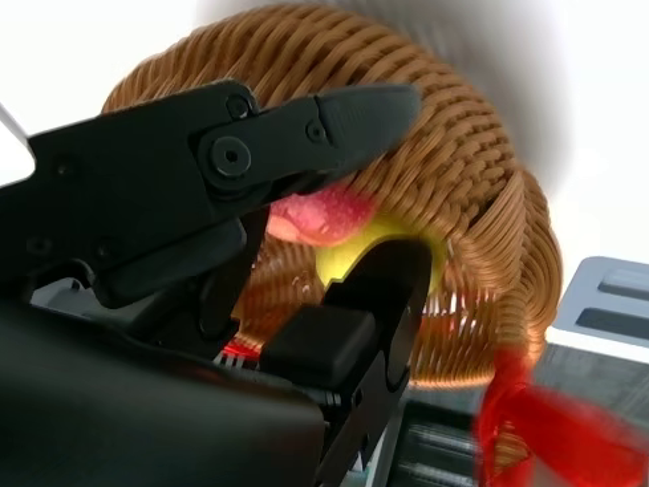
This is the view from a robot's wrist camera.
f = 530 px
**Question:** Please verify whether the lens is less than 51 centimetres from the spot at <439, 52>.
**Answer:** yep

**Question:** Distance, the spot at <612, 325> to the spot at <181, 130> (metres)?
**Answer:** 0.372 metres

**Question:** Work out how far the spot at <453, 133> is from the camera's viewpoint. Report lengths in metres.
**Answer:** 0.150 metres

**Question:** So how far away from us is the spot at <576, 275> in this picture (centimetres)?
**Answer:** 32.4 centimetres

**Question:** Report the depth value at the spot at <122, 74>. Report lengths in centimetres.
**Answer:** 28.6 centimetres

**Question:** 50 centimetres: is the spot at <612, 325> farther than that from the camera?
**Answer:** nope

